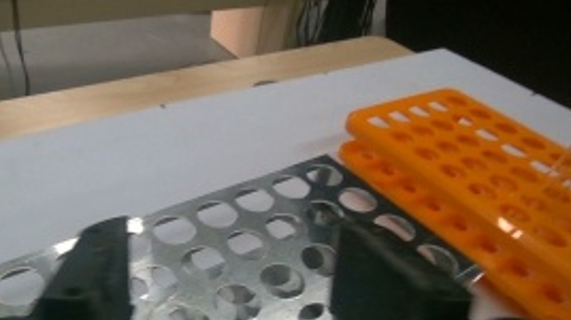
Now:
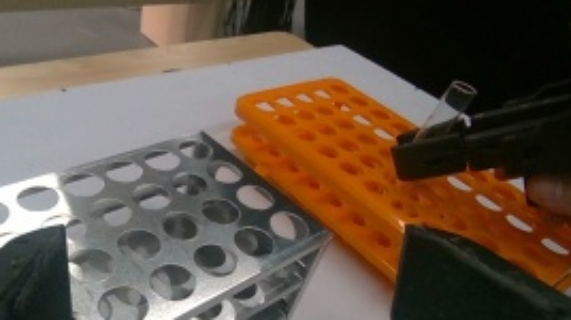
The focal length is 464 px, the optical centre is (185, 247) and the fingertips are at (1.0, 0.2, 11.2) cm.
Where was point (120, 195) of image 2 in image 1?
[255, 226]
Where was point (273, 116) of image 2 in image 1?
[388, 132]
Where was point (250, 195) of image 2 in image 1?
[387, 225]
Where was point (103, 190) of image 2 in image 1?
[237, 221]
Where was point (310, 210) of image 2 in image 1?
[444, 238]
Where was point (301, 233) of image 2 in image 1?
[449, 269]
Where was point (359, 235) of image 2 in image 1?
[491, 264]
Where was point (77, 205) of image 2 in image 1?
[214, 237]
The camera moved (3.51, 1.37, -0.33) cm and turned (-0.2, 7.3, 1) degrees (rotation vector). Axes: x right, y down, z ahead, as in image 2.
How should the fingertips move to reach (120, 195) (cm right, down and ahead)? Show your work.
Same point in image 1: (255, 226)
Lens distortion: small
Corrected for the turn = (255, 226) rotated by (0.2, -7.3, -1) degrees = (195, 224)
Shift in x = 195 - 120 = 75 px
Pixels from centre = 195 - 185 = 10 px
Depth = (focal length × move right - pixels from centre × move ahead) / shift = (464 × 3.51 - 10 × (-0.33)) / 75 = (1628.64 - (-3.3)) / 75 = 1631.94 / 75 = 21.8 cm
Right of the camera = (x - centre x) × depth / focal length = (120 - 185) × 21.8 / 464 = -3.1 cm
Down from the camera = (y - centre y) × depth / focal length = (195 - 247) × 21.8 / 464 = -2.4 cm
Offset = (right, down, depth) - fingertips = (-3.1, -2.4, 21.8) - (1.0, 0.2, 11.2) = (-4.1, -2.6, 10.6) cm
Would the fingertips close on that exact spot? no
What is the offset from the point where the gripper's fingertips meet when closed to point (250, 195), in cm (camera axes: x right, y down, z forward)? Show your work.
Same point in image 1: (387, 225)
Lens distortion: small
Corrected for the turn = (387, 225) rotated by (0.2, -7.3, -1) degrees = (320, 222)
Shift in x = 320 - 250 = 70 px
Pixels from centre = 320 - 185 = 135 px
Depth = (focal length × move right - pixels from centre × move ahead) / shift = (464 × 3.51 - 135 × (-0.33)) / 70 = (1628.64 - (-44.55)) / 70 = 1673.19 / 70 = 23.9 cm
Right of the camera = (x - centre x) × depth / focal length = (250 - 185) × 23.9 / 464 = 3.3 cm
Down from the camera = (y - centre y) × depth / focal length = (195 - 247) × 23.9 / 464 = -2.7 cm
Offset = (right, down, depth) - fingertips = (3.3, -2.7, 23.9) - (1.0, 0.2, 11.2) = (2.3, -2.9, 12.7) cm
Would the fingertips close on that exact spot? no
